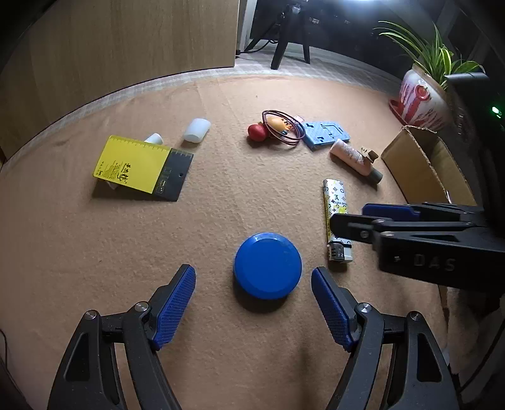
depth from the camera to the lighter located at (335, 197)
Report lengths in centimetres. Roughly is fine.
18 centimetres
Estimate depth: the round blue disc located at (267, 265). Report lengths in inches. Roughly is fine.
5 inches
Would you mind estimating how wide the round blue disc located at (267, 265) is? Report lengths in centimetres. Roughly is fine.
5 centimetres
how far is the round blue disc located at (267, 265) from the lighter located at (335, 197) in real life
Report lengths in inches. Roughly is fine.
4 inches
